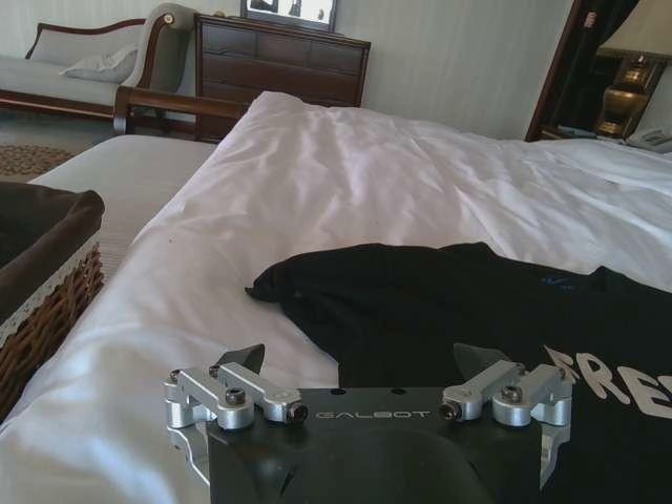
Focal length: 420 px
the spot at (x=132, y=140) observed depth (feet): 4.5
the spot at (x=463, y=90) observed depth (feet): 11.0
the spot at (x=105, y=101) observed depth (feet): 8.2
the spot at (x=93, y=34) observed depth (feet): 9.4
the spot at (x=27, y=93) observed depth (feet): 8.1
